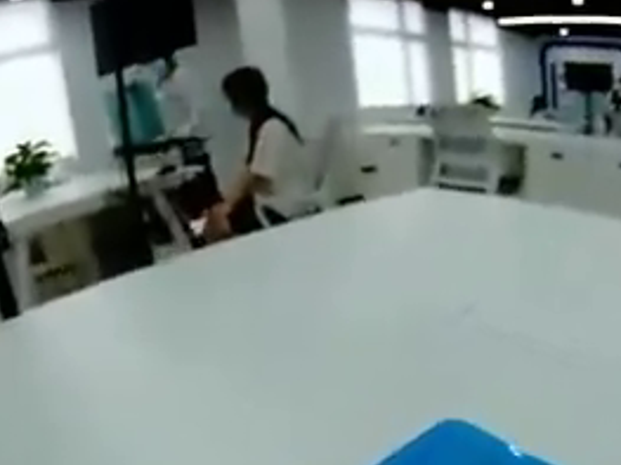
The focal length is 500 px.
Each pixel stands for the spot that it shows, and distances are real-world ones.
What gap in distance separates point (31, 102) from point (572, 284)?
14.881ft

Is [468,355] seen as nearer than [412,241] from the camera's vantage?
Yes

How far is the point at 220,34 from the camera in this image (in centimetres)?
483.1

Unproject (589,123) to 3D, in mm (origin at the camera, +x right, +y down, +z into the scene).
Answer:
(2987, -1330, 4787)

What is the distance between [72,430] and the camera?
0.344 metres

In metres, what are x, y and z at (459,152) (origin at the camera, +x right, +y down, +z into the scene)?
(0.901, -0.518, 2.963)

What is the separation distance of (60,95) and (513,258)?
4442mm

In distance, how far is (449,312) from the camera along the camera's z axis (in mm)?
496

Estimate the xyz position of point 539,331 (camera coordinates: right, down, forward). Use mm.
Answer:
(220, 86, 438)

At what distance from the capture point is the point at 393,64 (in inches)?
223.48

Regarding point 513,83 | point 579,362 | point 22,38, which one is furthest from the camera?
point 513,83

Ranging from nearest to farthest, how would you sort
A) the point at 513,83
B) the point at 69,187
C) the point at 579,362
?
the point at 579,362, the point at 69,187, the point at 513,83

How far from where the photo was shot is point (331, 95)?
4530 millimetres

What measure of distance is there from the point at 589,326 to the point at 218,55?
4942mm

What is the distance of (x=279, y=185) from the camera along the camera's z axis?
7.406 ft

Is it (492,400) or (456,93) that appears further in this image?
(456,93)

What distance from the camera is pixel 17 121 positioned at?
3.838 meters

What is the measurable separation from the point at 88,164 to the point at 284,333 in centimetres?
435.7

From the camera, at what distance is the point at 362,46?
5435 millimetres

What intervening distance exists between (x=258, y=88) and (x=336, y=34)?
2630mm

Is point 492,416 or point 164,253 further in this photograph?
point 164,253

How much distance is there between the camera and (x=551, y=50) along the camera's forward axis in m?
5.327

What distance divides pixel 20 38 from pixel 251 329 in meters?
4.543
